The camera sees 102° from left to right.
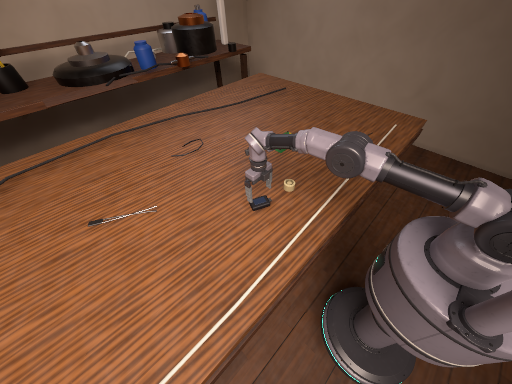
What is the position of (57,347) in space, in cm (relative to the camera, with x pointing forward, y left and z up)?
(60.8, 58.7, -46.0)

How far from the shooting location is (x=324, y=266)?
1.516 meters

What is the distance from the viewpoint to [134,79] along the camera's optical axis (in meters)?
1.758

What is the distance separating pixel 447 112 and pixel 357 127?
60.85 inches

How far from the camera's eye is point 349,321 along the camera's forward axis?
3.403ft

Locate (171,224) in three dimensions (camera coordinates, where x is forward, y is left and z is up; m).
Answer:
(0.902, 0.370, -0.142)

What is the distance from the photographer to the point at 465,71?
75.39 inches

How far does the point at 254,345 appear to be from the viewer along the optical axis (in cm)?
120.4

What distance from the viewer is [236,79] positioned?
12.002 ft

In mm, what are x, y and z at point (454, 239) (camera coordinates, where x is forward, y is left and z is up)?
(483, -466, -112)

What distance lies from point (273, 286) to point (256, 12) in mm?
3824

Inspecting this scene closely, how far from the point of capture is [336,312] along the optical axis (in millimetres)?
1071

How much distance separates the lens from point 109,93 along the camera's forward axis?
247.2cm

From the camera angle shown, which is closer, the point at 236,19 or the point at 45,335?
the point at 45,335

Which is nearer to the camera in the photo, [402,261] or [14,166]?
[402,261]

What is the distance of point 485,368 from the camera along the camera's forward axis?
1106 mm

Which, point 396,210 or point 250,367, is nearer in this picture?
point 250,367

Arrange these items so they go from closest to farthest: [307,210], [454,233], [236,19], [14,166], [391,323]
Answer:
1. [454,233]
2. [391,323]
3. [307,210]
4. [14,166]
5. [236,19]

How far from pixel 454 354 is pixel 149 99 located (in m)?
3.446

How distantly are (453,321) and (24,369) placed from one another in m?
1.095

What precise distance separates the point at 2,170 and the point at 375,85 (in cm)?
339.8

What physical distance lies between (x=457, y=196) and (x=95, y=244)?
3.838ft

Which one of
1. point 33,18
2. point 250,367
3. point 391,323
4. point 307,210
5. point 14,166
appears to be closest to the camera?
point 391,323
